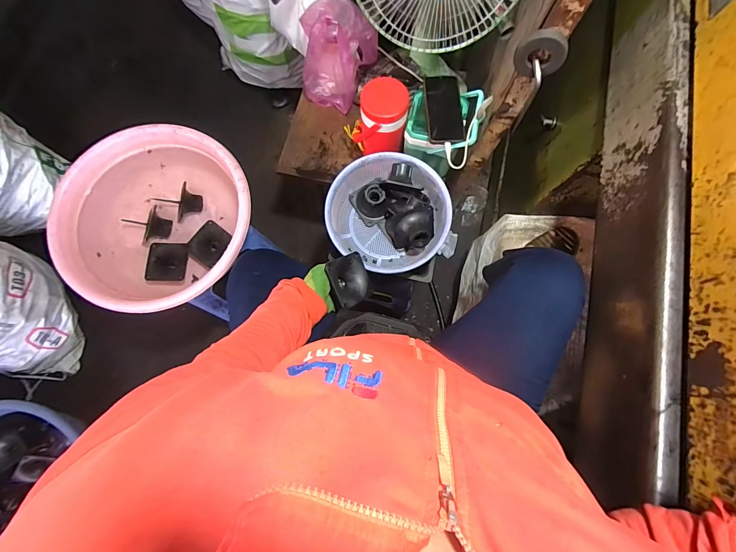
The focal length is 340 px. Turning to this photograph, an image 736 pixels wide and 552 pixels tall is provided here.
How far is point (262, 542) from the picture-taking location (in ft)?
0.436

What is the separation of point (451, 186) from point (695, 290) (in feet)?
1.961

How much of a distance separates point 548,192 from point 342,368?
784mm

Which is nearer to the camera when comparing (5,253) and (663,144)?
(663,144)

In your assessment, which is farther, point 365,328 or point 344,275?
point 344,275

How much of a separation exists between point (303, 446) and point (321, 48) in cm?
90.1

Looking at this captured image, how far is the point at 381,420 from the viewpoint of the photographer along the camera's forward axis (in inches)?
9.05

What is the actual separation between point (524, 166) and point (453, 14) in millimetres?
493

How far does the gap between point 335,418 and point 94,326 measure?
1.499m

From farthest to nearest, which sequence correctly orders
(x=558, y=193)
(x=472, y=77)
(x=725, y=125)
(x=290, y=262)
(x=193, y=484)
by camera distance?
(x=472, y=77) → (x=558, y=193) → (x=290, y=262) → (x=725, y=125) → (x=193, y=484)

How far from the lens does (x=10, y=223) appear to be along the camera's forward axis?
1.263 m

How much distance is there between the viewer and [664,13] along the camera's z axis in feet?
1.789

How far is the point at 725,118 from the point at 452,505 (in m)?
0.560

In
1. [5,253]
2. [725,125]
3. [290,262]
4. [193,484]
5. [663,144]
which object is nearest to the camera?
[193,484]

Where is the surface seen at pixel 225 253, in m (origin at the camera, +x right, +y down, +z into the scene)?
(-0.312, -0.049, 0.739)

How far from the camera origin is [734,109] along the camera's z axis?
1.346 feet

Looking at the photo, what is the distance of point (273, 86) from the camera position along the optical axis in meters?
1.385

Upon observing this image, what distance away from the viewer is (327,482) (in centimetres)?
17.5

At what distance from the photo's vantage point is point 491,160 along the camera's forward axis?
1.368m

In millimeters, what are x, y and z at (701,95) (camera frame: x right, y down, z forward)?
(454, -246, 460)

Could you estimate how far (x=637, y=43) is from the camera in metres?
0.594

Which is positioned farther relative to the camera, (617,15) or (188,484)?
(617,15)

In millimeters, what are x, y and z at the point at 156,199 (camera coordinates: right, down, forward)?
(-541, -197, 867)
